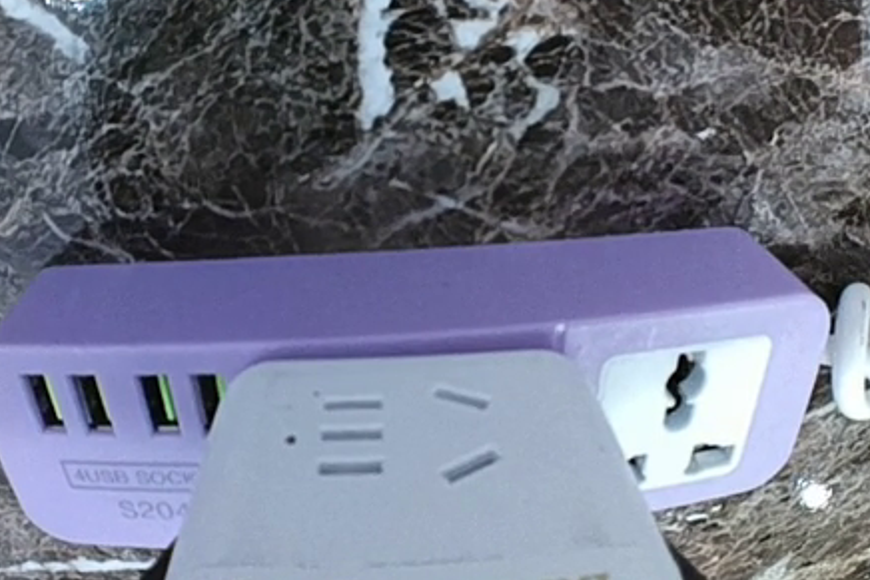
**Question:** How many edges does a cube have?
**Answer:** A cube has twelve edges.

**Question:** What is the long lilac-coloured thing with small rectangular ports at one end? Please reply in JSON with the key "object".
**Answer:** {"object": "power strip"}

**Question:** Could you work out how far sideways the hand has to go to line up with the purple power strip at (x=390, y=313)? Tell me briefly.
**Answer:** It's 0.6 centimeters left.

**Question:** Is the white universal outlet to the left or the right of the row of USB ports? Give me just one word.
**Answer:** Right

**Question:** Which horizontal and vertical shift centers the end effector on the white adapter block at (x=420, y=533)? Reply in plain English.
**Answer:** 0.1 centimeters left and 2.4 centimeters up to line up with the white adapter block at (x=420, y=533).

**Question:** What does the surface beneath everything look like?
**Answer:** It is a dark, marble-like surface with pale veins running through it.

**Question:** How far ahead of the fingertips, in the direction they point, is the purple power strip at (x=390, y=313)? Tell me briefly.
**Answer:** About 2.9 centimeters.

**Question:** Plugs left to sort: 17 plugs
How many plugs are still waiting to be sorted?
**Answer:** There are 17 plugs left to sort.

